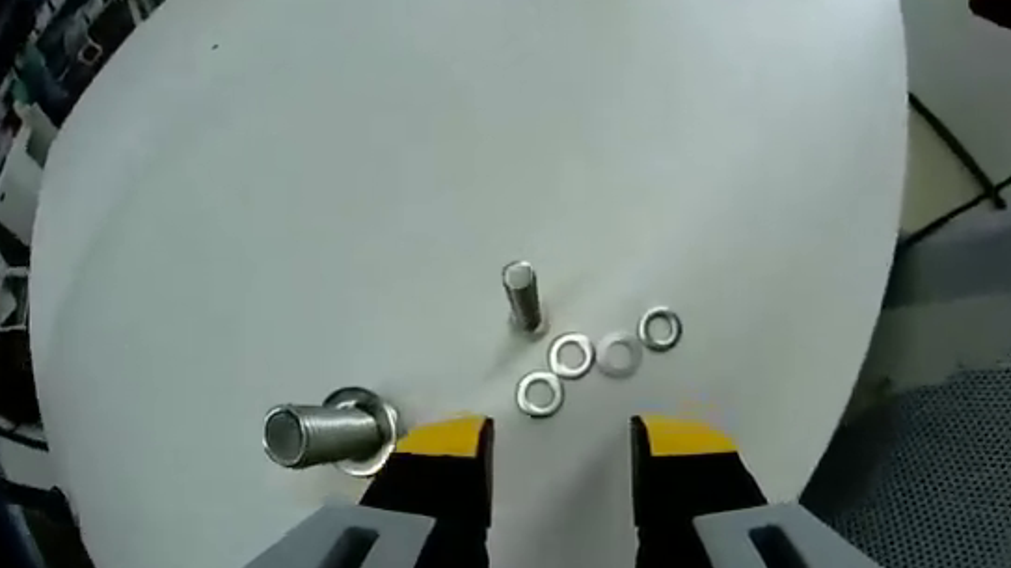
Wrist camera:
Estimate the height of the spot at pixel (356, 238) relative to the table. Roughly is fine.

approximately 0.00 m

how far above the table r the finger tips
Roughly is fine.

approximately 0.03 m

